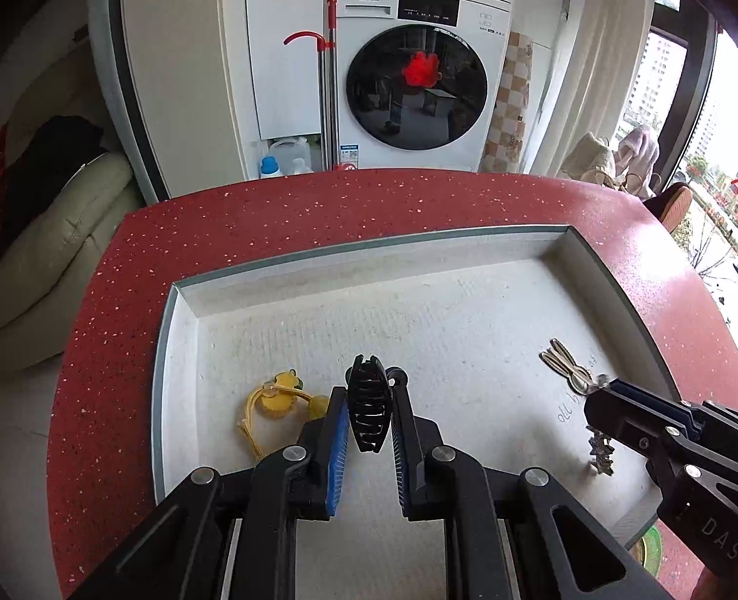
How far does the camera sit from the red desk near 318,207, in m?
about 0.254m
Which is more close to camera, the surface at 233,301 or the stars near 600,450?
the stars near 600,450
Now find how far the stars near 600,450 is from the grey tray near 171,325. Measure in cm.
about 23.9cm
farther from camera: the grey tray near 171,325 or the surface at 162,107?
the surface at 162,107
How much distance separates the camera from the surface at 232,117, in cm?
about 60.4cm
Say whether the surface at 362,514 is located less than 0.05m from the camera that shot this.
no
